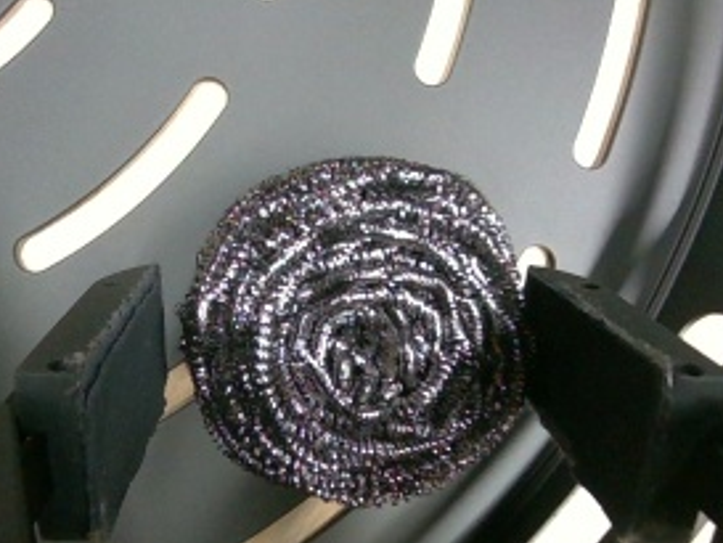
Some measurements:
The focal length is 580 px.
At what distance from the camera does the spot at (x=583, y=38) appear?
0.14 metres
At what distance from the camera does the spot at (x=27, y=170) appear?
0.11 metres
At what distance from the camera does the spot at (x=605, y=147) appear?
0.14 metres
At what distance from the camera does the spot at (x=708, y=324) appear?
0.13 metres
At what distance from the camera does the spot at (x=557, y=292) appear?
0.09 metres
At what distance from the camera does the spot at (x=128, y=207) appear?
0.12 metres
